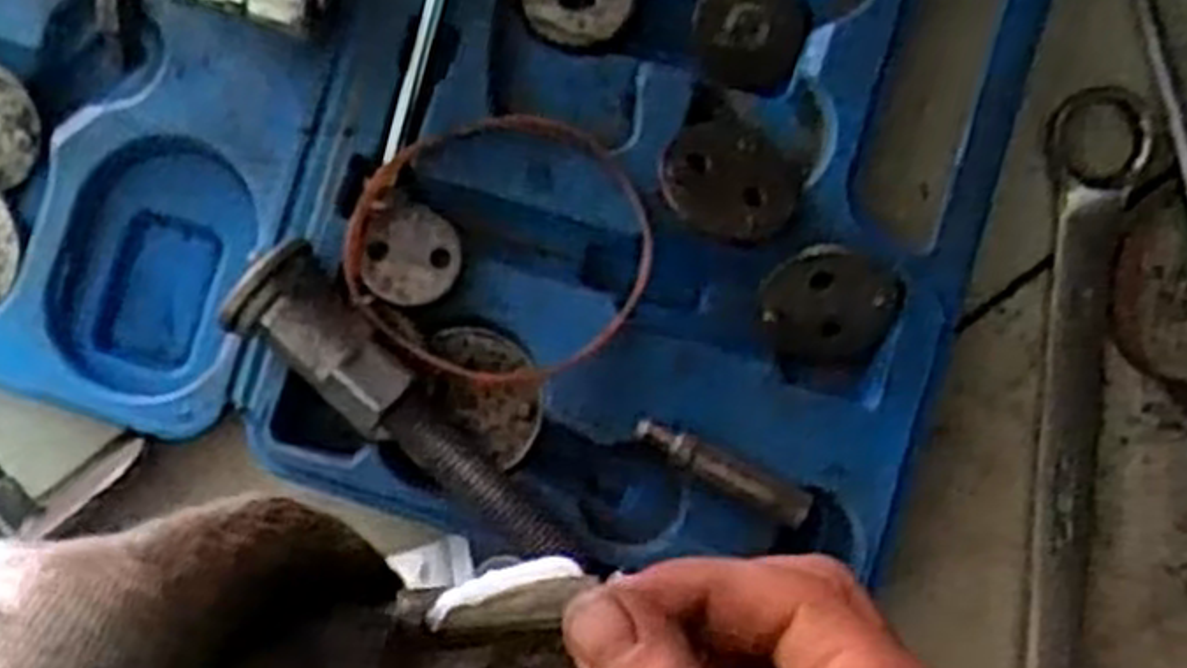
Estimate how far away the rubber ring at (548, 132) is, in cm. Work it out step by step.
Opposite edges: (341, 250), (655, 250)
Physical size: about 9.3 cm
Apparent size = 655 - 341 = 314 px
Focal length: about 1340 px
Depth = focal length * physical size / apparent size = 1340 * 9.3 / 314 = 39.7 cm
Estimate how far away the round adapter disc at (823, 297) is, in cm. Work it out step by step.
Opposite edges: (758, 302), (903, 302)
Physical size: about 4.3 cm
Apparent size = 903 - 758 = 145 px
Depth = focal length * physical size / apparent size = 1340 * 4.3 / 145 = 39.7 cm
